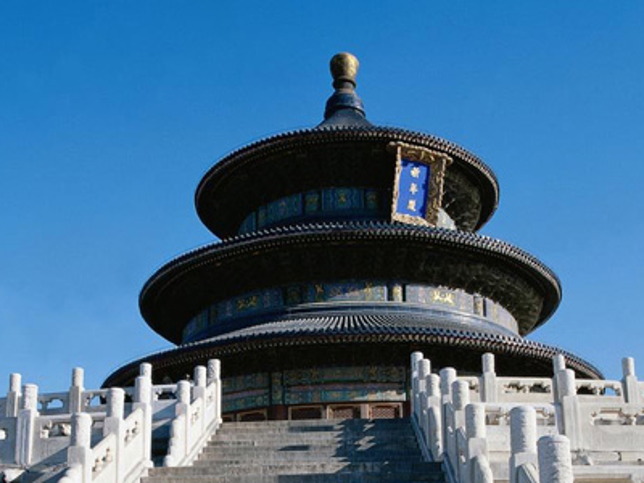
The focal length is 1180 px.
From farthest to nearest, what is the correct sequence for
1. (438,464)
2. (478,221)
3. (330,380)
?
1. (478,221)
2. (330,380)
3. (438,464)

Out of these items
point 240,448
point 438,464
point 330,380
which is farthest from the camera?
point 330,380

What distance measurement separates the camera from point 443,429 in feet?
54.1

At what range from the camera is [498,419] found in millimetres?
16285

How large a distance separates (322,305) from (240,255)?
2.40 meters

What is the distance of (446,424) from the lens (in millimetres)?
16127

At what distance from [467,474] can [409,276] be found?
16523 millimetres

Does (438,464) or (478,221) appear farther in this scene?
(478,221)

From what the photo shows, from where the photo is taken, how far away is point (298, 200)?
3294cm

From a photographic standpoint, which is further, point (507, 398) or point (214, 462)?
point (507, 398)

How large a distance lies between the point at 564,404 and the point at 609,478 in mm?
4958

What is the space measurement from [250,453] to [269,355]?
30.2 feet

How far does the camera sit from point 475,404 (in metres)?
13.8

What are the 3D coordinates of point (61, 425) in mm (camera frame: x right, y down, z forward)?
(-3965, 2811, 17932)

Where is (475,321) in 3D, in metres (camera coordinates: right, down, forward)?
(3.93, 2.04, 30.10)

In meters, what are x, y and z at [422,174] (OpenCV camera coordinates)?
(2.75, -1.83, 32.19)

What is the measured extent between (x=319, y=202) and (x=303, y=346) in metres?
7.03

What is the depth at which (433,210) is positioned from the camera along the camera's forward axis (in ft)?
106

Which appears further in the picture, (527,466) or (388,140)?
(388,140)

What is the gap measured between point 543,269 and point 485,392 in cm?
1134

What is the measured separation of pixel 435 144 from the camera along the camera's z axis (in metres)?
32.2

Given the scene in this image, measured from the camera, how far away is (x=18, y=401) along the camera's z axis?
70.3 feet

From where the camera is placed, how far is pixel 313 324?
90.7 feet
